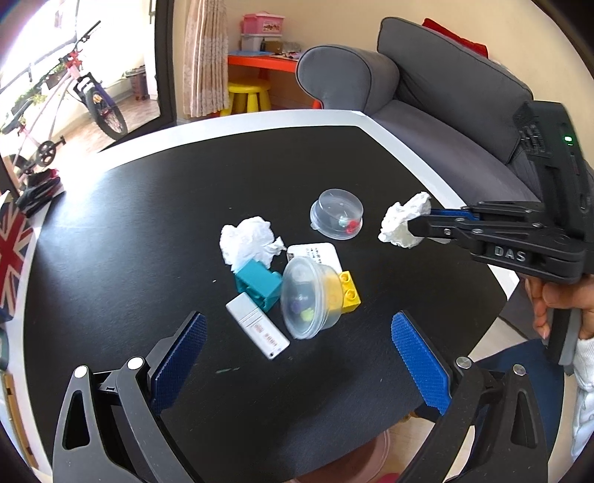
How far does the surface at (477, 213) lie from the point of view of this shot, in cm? Somewhere near 14.9 centimeters.
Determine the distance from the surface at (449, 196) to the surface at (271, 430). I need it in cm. Straight line: 42.7 centimeters.
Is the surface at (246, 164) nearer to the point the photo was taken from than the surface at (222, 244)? no
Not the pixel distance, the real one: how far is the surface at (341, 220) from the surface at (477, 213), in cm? Around 13.6 centimeters.
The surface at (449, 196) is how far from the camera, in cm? The camera is 33.9 centimeters from the surface at (449, 196).
